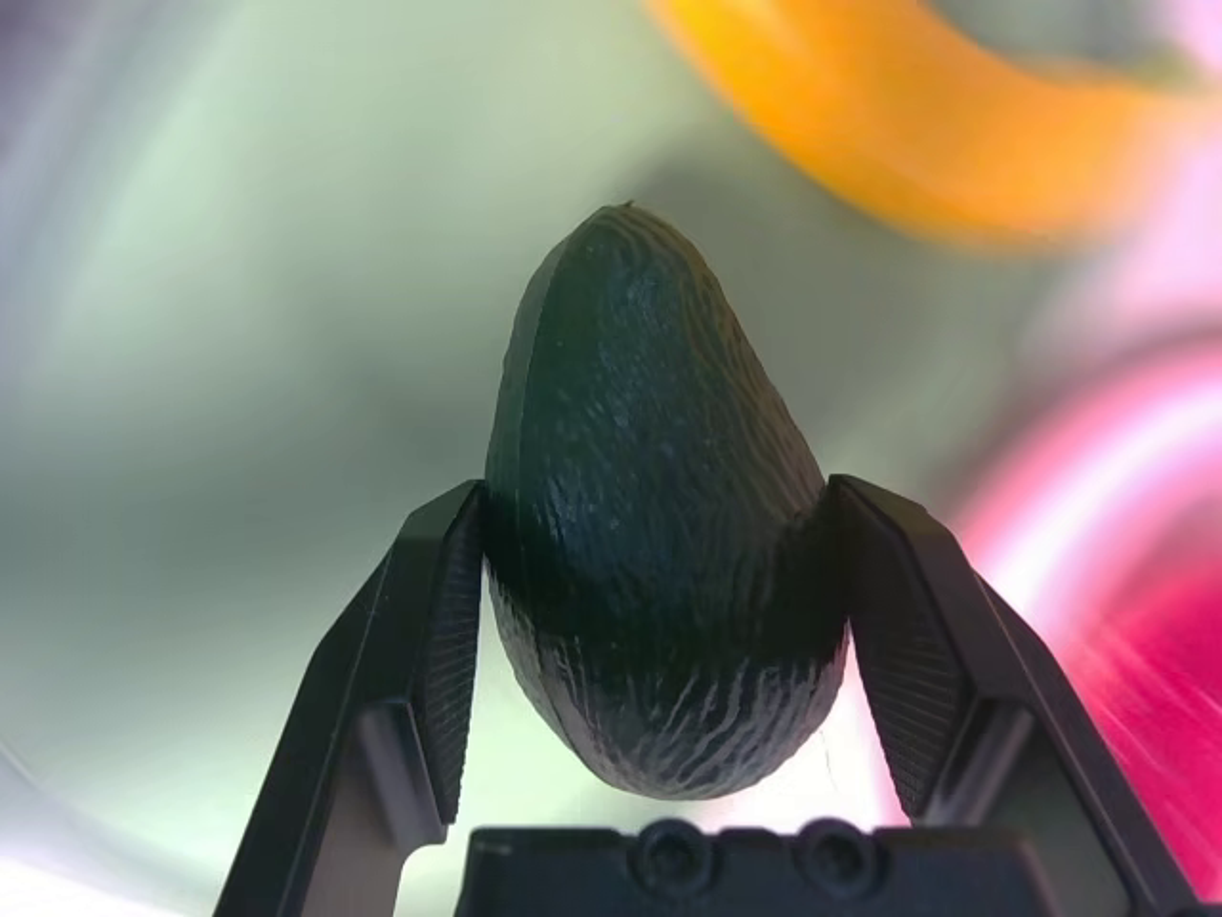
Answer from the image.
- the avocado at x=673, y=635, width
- 5.7 cm
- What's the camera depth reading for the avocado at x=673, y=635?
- 11.3 cm
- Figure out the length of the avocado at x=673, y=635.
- 10.3 cm
